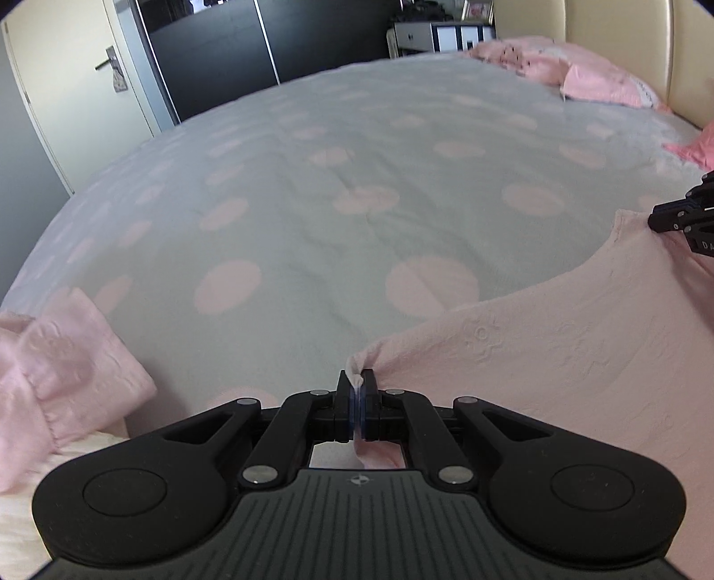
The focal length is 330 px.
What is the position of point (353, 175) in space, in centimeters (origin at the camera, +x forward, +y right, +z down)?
(40.5, -0.8, -15.6)

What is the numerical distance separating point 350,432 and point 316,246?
9.40 inches

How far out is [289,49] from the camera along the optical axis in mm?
1623

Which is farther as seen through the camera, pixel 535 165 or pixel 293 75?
pixel 293 75

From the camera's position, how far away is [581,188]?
321 mm

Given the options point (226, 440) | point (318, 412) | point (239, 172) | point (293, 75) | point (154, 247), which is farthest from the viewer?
point (293, 75)

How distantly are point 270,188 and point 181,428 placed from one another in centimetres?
39.7

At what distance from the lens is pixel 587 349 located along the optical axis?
16.8cm

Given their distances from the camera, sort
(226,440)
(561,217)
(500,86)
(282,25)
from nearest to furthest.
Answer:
(226,440), (561,217), (500,86), (282,25)

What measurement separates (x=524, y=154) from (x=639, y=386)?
0.35 m

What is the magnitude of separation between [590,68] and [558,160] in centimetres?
69.0

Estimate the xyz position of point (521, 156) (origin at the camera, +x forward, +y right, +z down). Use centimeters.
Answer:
(38.5, 21.9, -19.1)

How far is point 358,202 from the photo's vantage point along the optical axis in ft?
1.17

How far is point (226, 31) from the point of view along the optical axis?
4.614 ft

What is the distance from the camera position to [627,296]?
180mm

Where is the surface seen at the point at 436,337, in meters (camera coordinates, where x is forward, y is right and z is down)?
(0.178, 0.042, 0.021)

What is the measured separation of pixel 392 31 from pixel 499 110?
1617 millimetres

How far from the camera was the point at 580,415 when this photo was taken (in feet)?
0.49

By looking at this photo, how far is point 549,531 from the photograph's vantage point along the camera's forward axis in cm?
3.9

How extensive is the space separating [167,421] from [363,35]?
2.31 meters

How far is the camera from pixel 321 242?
1.041ft

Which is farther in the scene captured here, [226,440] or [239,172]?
[239,172]

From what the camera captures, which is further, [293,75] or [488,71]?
[293,75]
